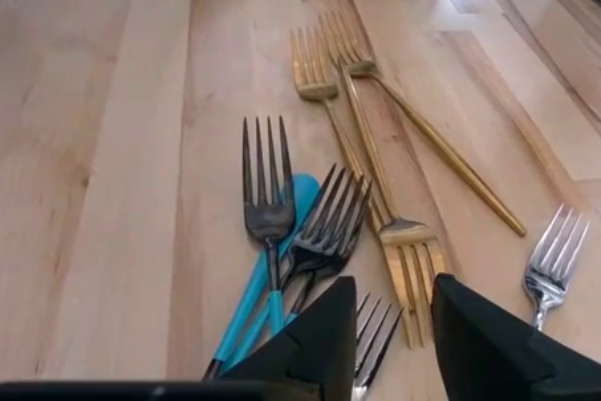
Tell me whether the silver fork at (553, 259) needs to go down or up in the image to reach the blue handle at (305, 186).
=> Up
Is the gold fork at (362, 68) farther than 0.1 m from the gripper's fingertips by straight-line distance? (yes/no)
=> Yes
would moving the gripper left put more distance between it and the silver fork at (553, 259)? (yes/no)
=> Yes
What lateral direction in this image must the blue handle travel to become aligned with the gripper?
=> Right
